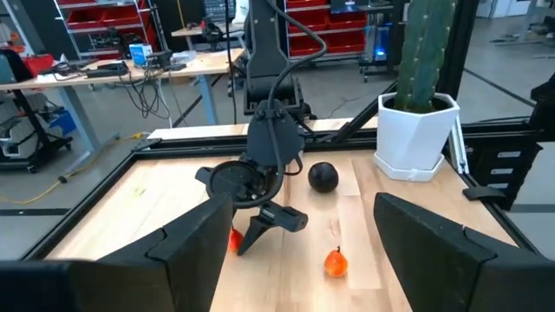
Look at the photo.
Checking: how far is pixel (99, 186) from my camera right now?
About 23.6 inches.
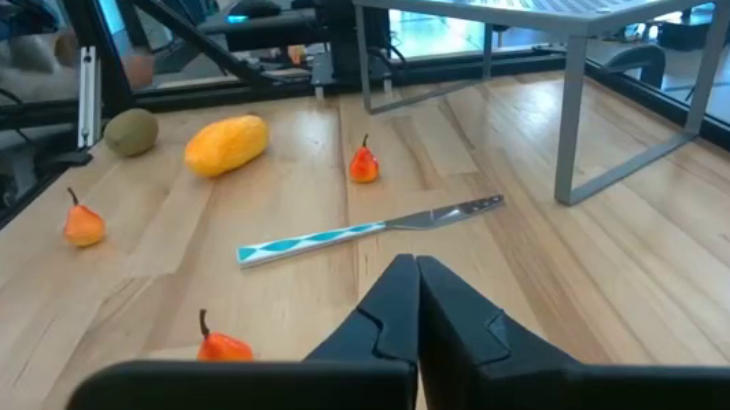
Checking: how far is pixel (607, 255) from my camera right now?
About 12.6 inches.
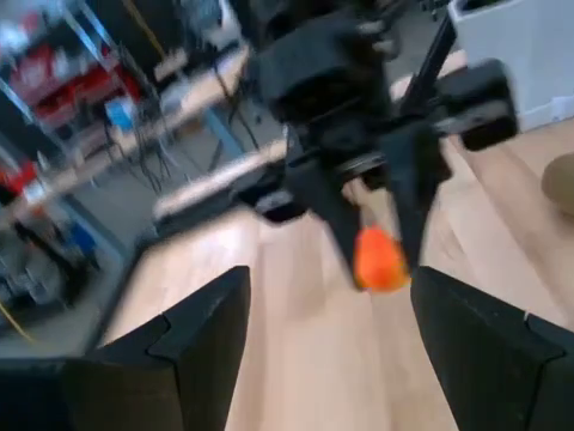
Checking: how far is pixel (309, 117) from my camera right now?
About 9.2 inches.
